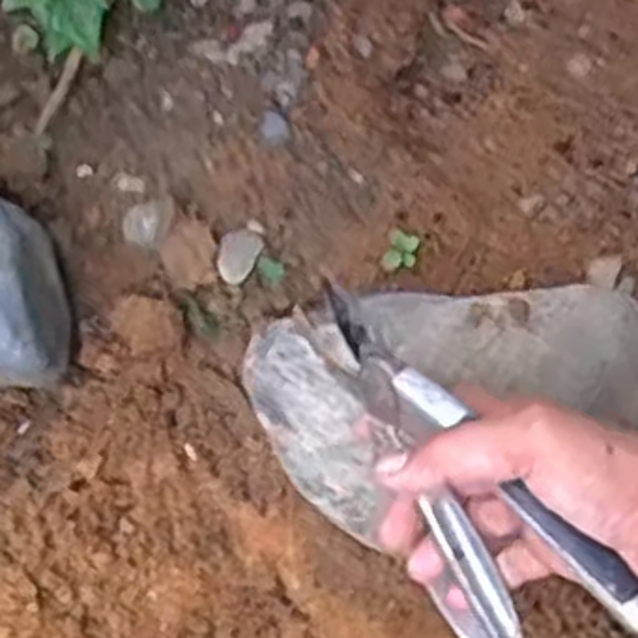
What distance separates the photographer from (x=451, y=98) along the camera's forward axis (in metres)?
0.767

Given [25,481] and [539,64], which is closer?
[25,481]

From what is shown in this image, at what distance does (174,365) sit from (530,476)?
303mm

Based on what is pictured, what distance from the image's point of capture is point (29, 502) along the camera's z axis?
675 millimetres

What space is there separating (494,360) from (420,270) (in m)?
0.127

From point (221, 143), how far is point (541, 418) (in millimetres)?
348

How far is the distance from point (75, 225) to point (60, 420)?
11.2 centimetres

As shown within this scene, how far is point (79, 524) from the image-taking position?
2.171ft

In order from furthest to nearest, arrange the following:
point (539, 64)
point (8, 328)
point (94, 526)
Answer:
point (539, 64) > point (94, 526) > point (8, 328)

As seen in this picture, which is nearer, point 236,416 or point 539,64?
point 236,416

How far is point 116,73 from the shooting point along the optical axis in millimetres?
711

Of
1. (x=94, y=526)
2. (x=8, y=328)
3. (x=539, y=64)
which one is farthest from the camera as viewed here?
(x=539, y=64)

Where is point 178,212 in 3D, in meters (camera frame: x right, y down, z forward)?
(-0.079, -0.060, 0.674)

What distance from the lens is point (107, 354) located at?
66.1cm

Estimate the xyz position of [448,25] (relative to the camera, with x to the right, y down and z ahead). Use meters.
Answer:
(0.083, -0.189, 0.769)

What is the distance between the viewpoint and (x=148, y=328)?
653 mm

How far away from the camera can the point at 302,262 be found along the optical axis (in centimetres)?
68.7

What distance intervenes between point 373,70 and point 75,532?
33.1 cm

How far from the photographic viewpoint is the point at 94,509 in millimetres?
679

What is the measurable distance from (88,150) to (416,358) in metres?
0.249

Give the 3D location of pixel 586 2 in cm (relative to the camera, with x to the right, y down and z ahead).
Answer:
(17.5, -20.6, 77.8)

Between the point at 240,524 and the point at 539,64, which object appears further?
the point at 539,64

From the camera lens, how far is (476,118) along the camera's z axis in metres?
0.755
